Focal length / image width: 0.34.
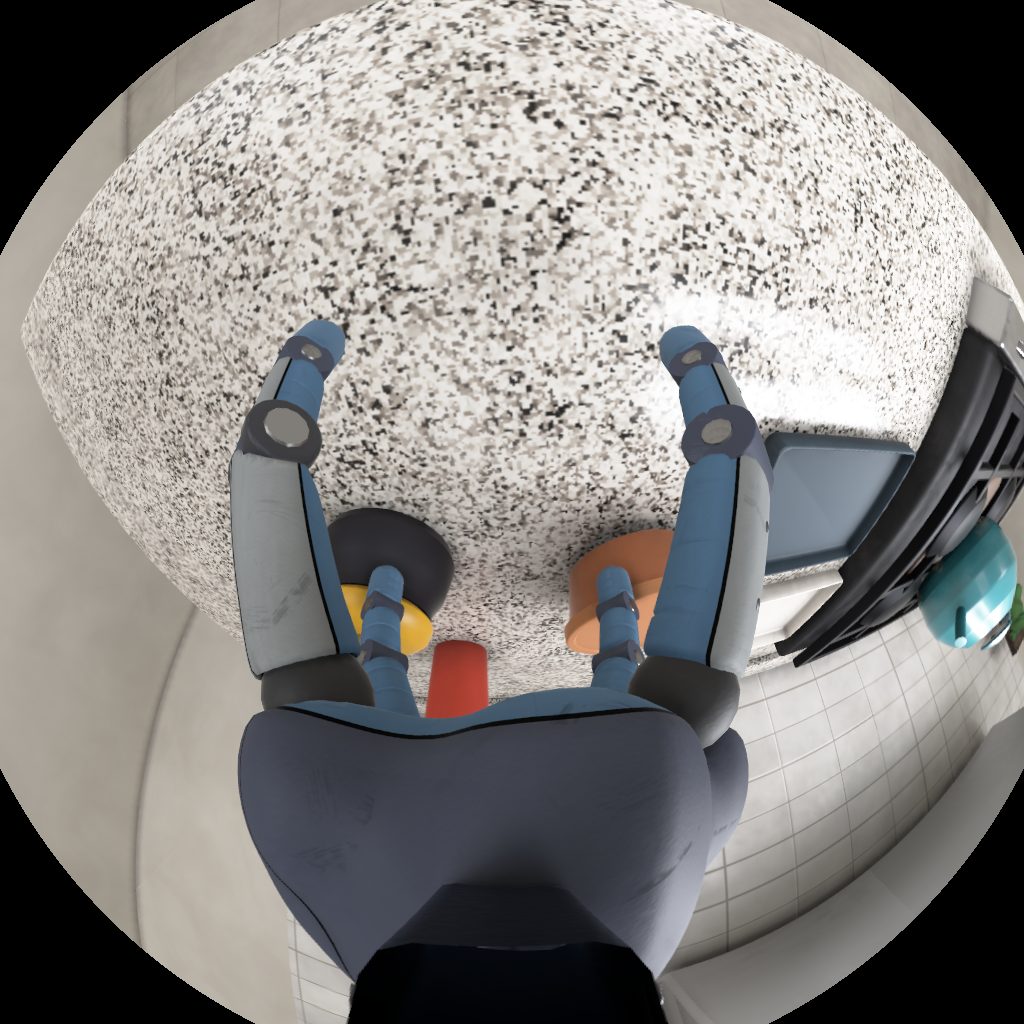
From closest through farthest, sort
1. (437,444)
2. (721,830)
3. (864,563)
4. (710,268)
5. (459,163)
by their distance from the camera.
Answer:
(721,830) < (459,163) < (710,268) < (437,444) < (864,563)

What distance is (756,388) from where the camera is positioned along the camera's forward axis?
14.7 cm

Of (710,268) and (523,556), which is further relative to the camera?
(523,556)

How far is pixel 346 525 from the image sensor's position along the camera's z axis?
0.636 ft

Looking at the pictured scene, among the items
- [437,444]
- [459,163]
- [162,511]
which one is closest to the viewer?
[459,163]

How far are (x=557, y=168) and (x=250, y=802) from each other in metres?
0.182

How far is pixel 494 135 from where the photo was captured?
72mm

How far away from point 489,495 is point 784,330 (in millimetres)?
191

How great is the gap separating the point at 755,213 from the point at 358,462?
240mm

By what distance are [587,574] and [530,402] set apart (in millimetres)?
111

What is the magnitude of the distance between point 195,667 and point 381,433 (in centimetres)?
137.1

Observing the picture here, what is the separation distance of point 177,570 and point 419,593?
34.7cm

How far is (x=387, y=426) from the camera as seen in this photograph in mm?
165

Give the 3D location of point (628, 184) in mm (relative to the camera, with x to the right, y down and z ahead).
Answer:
(45, -127, 85)

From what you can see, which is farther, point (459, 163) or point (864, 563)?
point (864, 563)

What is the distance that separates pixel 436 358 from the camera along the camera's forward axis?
14.1 cm

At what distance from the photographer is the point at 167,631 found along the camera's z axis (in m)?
0.785

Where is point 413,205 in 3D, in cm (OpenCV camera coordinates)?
(-3.8, -11.8, 9.2)

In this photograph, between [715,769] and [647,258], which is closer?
[715,769]

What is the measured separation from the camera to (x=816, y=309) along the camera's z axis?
0.356ft

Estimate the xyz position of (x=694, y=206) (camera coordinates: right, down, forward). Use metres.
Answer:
(0.075, -0.126, 0.088)

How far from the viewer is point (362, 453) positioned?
0.175 meters

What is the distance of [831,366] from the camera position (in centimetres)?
12.9
